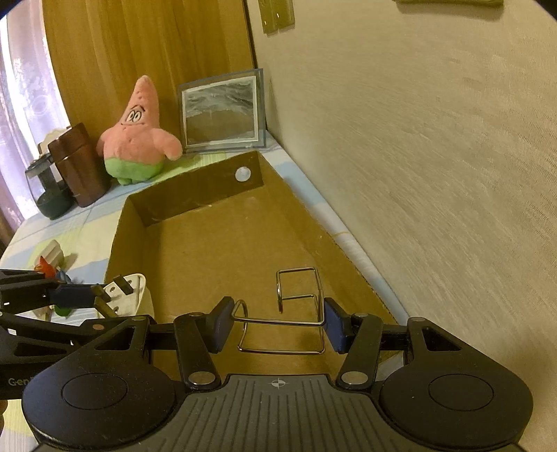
depth at the spot at pixel <159, 217> ... 38.3 cm
the spot at pixel <483, 215> → the spot at pixel <261, 57> length ... 55.8 cm
the spot at pixel <159, 217> to the spot at pixel <394, 202> dist ... 33.6 cm
the spot at pixel <407, 331> depth ... 8.0 cm
the spot at pixel <483, 215> depth estimate ... 11.4 cm
the spot at pixel <261, 57> range from camera ... 47.7 cm
